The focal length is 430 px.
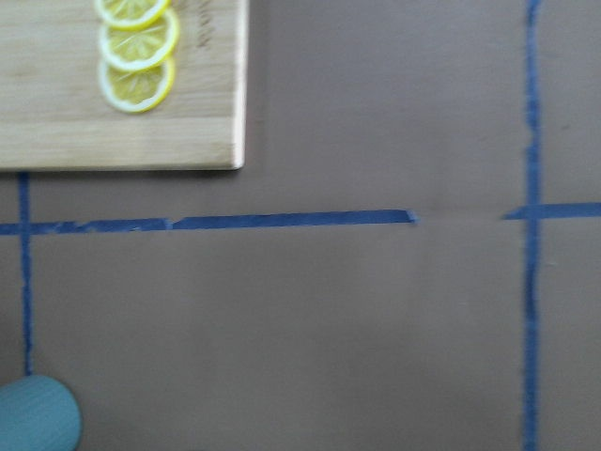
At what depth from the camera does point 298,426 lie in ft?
1.08

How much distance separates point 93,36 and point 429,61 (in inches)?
9.90

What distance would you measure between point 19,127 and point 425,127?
12.27 inches

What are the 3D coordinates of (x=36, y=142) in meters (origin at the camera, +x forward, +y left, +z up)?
(0.337, 0.206, 0.064)

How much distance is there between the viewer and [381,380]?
32.1 cm

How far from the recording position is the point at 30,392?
1.090ft

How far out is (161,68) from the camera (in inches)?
12.51

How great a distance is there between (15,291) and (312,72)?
0.30 meters

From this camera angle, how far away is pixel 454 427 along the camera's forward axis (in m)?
0.32

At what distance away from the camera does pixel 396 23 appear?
31.6 cm

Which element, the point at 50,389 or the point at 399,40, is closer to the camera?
the point at 399,40

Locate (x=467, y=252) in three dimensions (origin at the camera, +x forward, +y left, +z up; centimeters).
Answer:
(31.2, -11.9, -2.0)

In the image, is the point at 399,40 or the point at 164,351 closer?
the point at 399,40

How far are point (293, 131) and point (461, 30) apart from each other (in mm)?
140

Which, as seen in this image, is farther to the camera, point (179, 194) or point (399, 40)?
point (179, 194)

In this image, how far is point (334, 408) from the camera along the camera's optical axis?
0.33m

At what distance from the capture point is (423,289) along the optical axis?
0.32 metres

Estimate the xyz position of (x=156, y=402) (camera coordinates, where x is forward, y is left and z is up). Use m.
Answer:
(0.347, 0.116, -0.143)

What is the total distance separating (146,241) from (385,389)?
21.6 cm

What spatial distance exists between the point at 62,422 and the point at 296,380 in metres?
0.18

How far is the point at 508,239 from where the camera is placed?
0.31m
